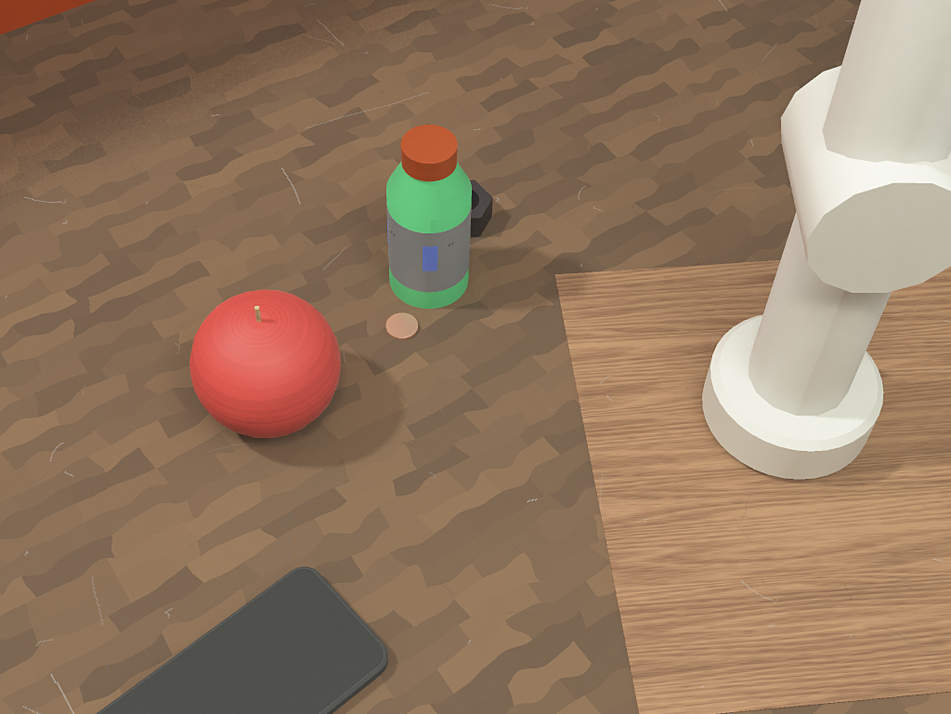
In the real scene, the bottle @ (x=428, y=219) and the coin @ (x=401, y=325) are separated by 7.6 cm, point to point.
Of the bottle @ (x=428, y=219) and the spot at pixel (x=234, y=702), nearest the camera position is the spot at pixel (x=234, y=702).
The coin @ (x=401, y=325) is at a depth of 75.3 cm.
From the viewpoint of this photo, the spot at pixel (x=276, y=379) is 65.4 cm away.
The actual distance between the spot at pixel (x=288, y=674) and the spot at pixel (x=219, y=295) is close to 24.7 cm.
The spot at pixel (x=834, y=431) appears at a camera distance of 67.5 cm.
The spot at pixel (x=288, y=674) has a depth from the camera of 61.5 cm.
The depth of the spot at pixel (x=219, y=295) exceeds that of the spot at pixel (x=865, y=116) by 23.7 cm.
